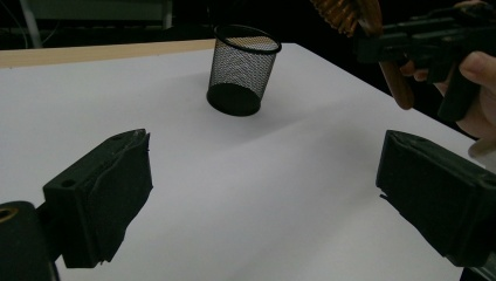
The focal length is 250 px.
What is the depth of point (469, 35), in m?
0.208
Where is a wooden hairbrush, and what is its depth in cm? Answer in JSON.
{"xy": [345, 14], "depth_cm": 21.1}
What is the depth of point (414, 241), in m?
0.264
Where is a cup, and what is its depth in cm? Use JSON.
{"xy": [247, 49], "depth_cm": 29.6}
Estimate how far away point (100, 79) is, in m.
0.352
